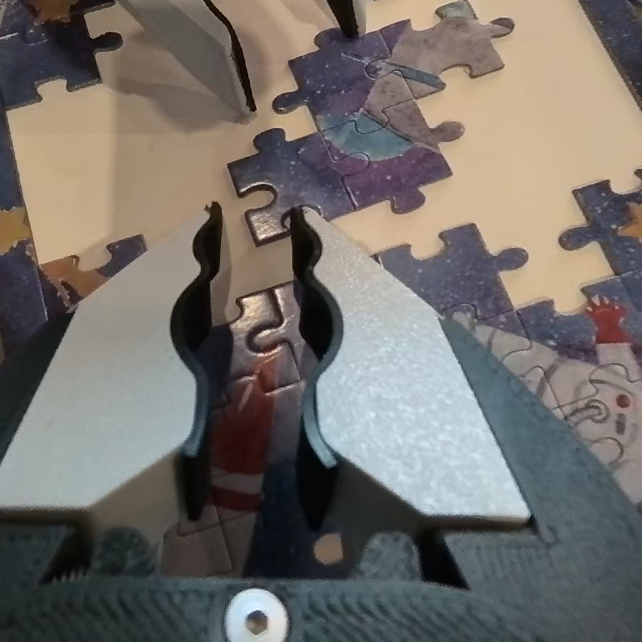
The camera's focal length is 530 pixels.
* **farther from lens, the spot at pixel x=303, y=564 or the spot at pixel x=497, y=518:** spot at pixel x=303, y=564
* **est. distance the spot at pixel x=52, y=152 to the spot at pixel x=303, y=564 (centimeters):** 13.7
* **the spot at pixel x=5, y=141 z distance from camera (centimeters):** 14.9
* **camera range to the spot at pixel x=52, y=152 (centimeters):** 15.0
